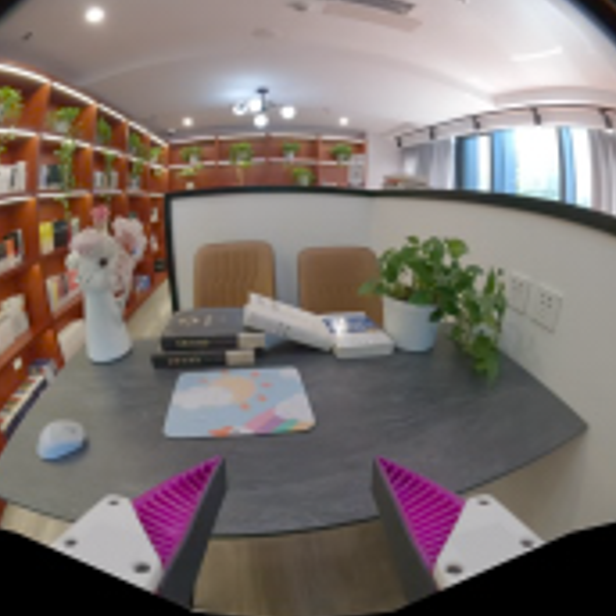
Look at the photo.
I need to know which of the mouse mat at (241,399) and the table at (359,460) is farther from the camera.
The mouse mat.

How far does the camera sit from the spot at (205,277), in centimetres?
About 149cm.

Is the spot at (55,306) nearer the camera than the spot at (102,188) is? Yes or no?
Yes.

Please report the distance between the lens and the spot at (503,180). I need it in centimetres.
About 274cm.

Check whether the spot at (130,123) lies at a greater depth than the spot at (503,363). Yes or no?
Yes.

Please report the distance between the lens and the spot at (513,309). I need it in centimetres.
About 72cm.

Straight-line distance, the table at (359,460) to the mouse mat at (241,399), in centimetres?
About 25cm.

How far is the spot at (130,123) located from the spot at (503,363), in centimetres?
About 388cm.

